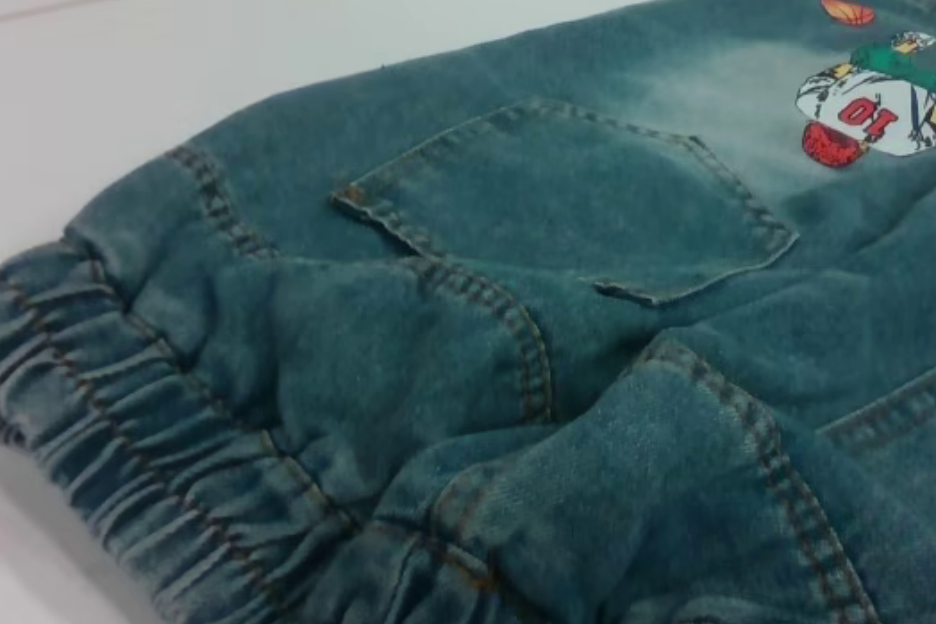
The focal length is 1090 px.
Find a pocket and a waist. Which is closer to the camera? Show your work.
Pocket: pixel (570, 197), depth ~ 37.1 cm
Waist: pixel (161, 485), depth ~ 25.9 cm
Depths: 25.9 < 37.1
Closer to the camera: waist
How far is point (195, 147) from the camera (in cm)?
34.3
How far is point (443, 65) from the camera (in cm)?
41.5
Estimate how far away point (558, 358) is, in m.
0.299
